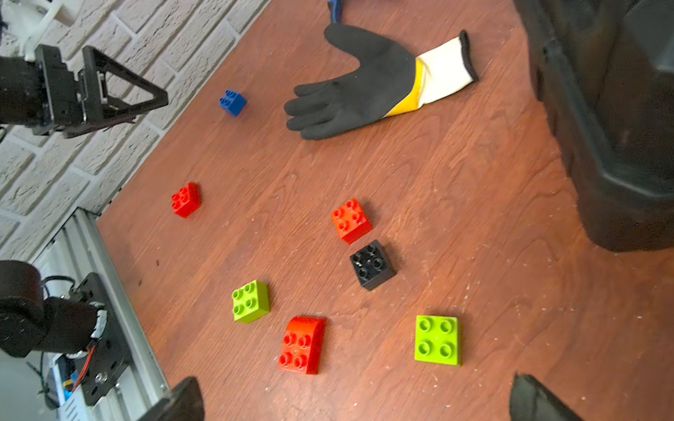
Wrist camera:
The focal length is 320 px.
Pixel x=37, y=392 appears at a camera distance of 47.2 cm.
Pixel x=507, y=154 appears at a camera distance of 28.5 cm.
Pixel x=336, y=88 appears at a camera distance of 40.9 cm.
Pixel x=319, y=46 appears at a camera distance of 50.7 cm.
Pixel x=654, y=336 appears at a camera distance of 19.1 cm.
